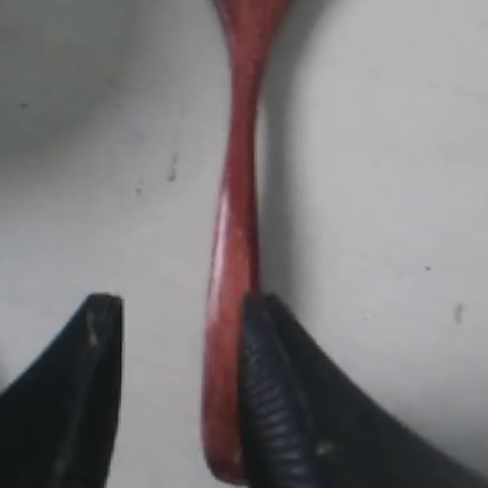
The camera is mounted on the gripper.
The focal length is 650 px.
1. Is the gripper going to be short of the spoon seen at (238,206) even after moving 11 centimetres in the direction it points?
no
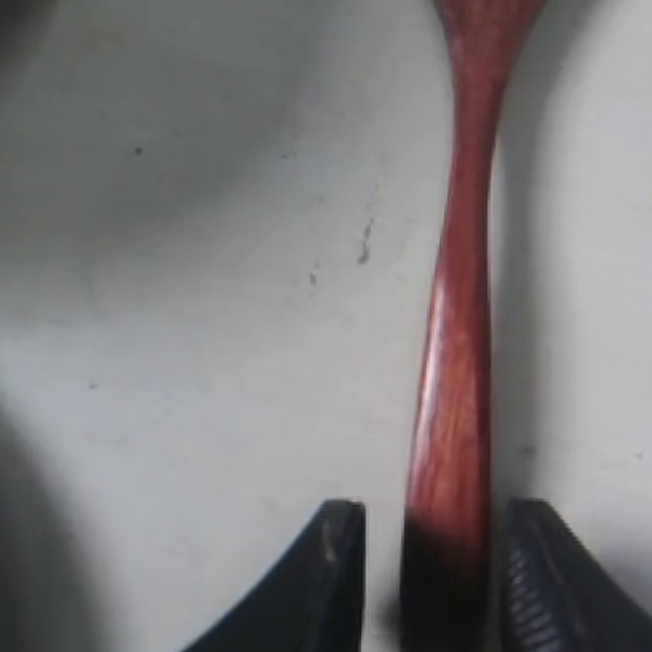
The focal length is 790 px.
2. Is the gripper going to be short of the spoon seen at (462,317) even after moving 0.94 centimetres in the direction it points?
yes
